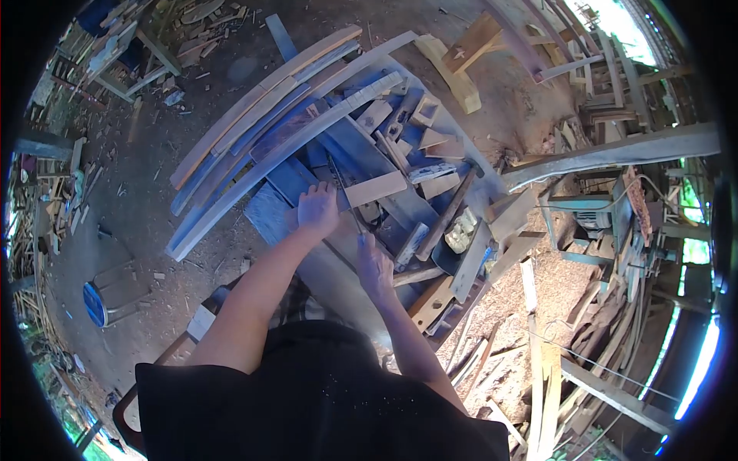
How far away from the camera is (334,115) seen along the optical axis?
1.829 ft

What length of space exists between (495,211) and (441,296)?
313 mm

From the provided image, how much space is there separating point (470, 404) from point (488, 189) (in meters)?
1.740

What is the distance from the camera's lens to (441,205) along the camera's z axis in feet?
2.217

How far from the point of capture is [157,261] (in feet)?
3.259

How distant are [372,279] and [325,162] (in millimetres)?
338

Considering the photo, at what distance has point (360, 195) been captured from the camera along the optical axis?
0.511 metres

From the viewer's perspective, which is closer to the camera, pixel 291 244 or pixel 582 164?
pixel 291 244

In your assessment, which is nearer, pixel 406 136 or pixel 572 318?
pixel 406 136

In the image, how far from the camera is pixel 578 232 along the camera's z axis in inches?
56.53

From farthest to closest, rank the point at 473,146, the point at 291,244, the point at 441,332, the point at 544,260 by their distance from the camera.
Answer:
the point at 544,260 → the point at 473,146 → the point at 441,332 → the point at 291,244

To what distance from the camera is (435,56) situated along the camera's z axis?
116.9 cm

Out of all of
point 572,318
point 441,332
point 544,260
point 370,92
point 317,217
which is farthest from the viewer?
point 572,318

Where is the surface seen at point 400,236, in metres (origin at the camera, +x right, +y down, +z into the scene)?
(0.088, 0.013, 0.673)

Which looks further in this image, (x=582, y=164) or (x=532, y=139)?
(x=532, y=139)

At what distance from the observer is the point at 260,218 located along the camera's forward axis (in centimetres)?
56.7

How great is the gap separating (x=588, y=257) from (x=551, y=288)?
44.0cm

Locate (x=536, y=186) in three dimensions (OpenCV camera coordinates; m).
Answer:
(1.267, -0.343, 1.440)

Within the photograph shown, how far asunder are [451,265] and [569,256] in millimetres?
1601

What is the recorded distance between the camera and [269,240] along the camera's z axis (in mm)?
581

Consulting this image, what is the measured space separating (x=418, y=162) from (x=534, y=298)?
5.339ft

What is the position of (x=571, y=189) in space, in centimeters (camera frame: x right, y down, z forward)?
(176.0, -36.7, 147.2)

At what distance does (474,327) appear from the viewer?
4.773 ft
